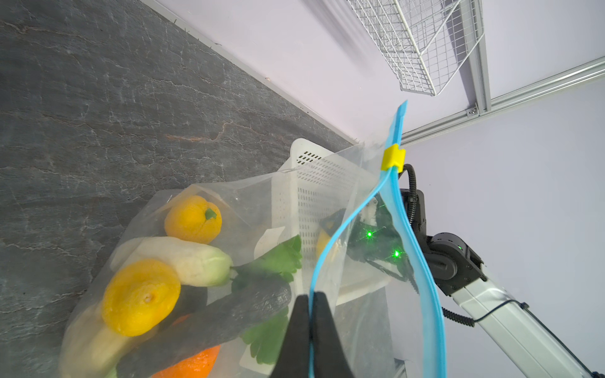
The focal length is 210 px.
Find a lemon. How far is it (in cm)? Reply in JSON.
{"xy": [140, 296], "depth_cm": 17.6}
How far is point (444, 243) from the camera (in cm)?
31.7
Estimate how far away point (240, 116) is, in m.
0.42
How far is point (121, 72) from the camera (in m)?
0.28
